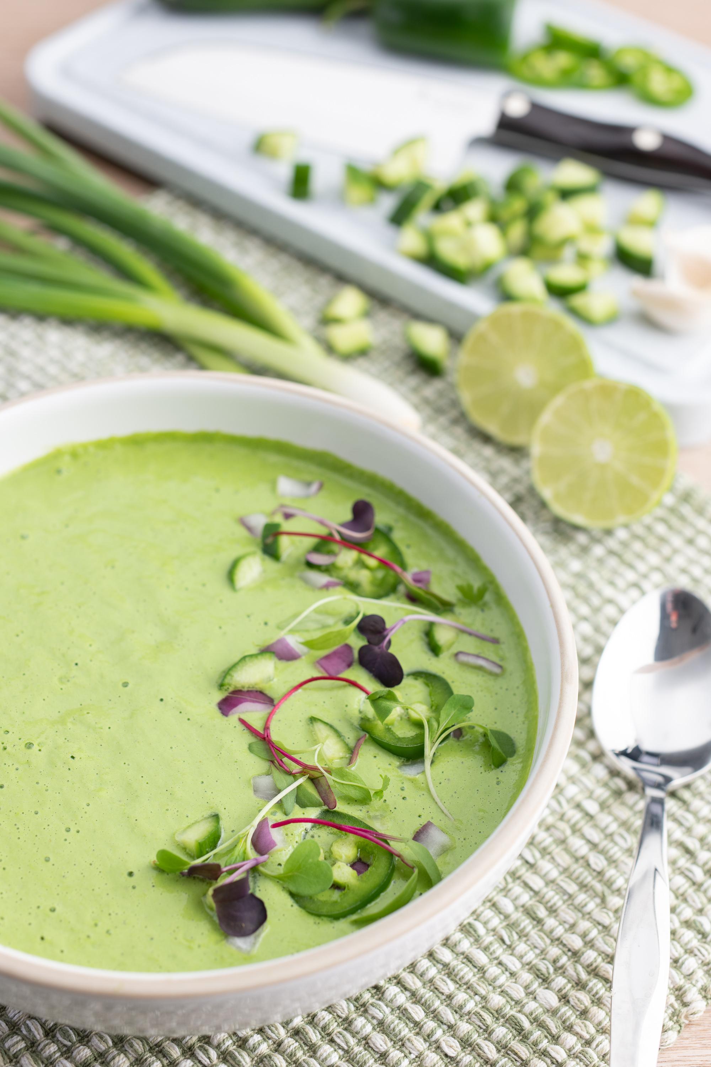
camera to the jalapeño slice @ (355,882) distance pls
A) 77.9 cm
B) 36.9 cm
B)
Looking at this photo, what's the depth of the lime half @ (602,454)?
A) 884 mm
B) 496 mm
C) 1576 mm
B)
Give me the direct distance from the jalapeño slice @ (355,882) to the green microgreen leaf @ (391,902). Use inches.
0.5 in
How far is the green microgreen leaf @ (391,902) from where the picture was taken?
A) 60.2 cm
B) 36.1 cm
B)
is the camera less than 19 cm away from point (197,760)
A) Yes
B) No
B)
